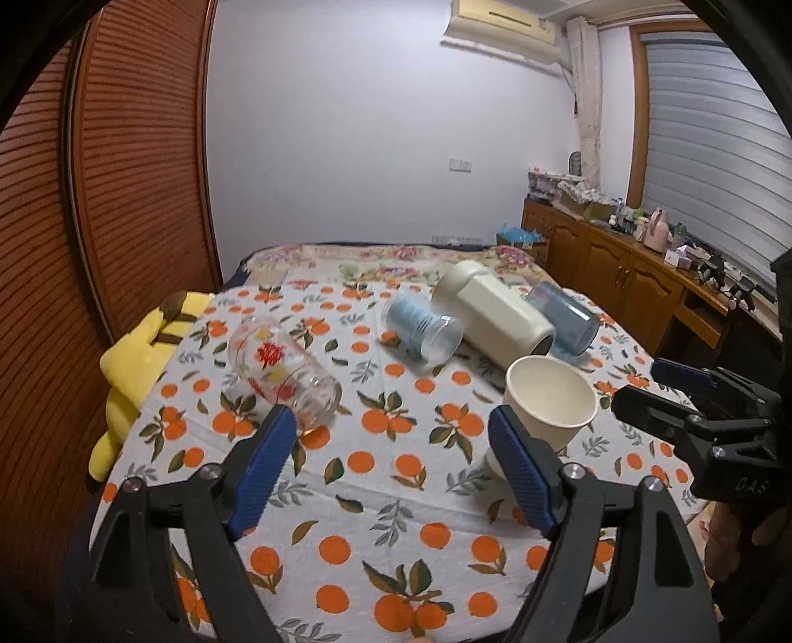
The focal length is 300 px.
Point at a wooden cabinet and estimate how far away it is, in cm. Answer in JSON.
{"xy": [619, 277], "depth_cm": 128.8}
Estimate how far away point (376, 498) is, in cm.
19.2
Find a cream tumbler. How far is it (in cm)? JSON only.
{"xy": [500, 309], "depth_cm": 30.0}
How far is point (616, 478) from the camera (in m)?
0.19
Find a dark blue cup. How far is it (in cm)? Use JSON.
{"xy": [565, 317], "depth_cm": 34.0}
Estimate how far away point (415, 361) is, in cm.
32.9
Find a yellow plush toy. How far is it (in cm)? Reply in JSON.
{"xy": [134, 366], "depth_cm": 36.4}
